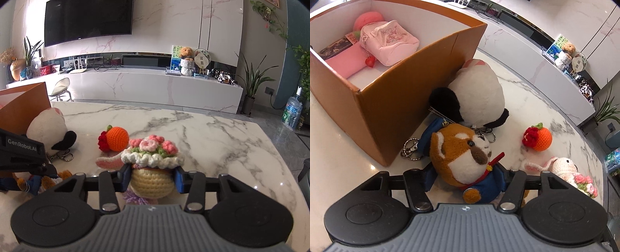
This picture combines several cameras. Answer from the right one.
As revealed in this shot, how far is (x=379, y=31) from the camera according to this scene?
0.167 m

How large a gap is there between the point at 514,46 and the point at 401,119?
1312 millimetres

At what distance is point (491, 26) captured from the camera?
3.409 ft

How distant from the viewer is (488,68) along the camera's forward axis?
0.189m

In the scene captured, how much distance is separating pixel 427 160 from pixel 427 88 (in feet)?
0.269

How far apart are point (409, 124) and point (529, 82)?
1380mm

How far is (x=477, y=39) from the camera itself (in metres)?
0.184

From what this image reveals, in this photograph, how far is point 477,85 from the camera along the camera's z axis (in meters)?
0.164

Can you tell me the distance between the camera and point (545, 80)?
1156mm

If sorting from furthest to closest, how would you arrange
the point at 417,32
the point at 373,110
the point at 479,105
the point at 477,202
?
1. the point at 417,32
2. the point at 479,105
3. the point at 477,202
4. the point at 373,110

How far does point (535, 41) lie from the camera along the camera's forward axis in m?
1.164

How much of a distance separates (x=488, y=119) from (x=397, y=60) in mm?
181

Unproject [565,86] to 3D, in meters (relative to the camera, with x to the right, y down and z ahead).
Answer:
(0.936, -0.406, 1.083)

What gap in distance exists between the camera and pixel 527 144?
0.225 meters

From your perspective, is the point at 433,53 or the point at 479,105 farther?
the point at 479,105

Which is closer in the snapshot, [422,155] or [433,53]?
[433,53]

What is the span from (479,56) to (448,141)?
308 mm

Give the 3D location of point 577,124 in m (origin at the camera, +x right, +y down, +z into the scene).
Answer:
(1.238, -0.053, 1.253)

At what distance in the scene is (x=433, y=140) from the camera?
0.401 feet

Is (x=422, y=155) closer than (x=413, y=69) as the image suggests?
No

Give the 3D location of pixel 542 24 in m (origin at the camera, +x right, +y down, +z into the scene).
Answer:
(0.750, -1.027, 0.985)

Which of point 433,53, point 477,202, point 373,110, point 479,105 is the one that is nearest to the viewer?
point 373,110

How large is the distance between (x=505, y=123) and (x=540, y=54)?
1.214 m
